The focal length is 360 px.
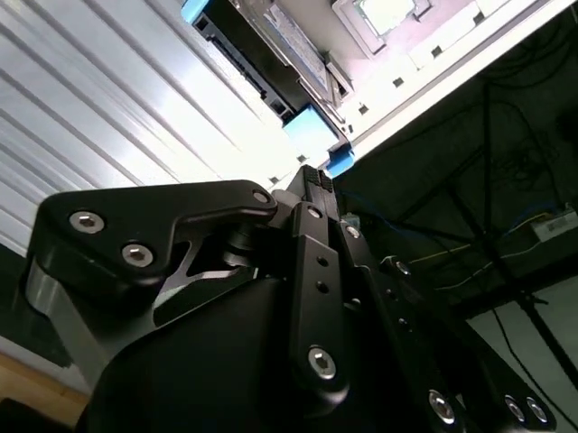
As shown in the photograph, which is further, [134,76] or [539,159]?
[539,159]

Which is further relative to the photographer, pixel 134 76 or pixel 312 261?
pixel 134 76

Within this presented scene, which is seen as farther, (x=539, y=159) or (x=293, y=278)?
(x=539, y=159)

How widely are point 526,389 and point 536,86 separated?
1.34 metres

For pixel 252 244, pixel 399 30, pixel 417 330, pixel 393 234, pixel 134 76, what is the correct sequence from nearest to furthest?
pixel 417 330, pixel 252 244, pixel 399 30, pixel 134 76, pixel 393 234

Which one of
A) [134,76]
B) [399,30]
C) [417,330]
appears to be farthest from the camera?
[134,76]

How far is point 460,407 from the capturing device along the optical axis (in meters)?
0.07

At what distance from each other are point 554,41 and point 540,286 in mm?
961

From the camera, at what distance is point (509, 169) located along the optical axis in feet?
4.17

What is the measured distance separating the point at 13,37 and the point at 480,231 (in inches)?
44.40

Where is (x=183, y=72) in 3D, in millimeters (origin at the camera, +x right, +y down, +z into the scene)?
(-98, -135, 336)

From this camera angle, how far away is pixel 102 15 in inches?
12.26

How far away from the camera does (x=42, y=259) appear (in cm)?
7.1

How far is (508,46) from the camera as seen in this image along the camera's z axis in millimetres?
311

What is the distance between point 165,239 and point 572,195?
1650mm

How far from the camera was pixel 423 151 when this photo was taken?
1.25 m

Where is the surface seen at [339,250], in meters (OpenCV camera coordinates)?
(0.017, 0.012, 0.121)

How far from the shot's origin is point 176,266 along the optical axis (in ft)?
0.31

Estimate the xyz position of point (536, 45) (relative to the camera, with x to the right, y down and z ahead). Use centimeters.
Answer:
(74.7, -50.9, 105.9)

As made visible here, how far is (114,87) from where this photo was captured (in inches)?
13.63

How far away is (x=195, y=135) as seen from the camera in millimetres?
371

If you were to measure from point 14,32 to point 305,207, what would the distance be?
362 millimetres

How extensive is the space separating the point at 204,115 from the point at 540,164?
1.34 metres
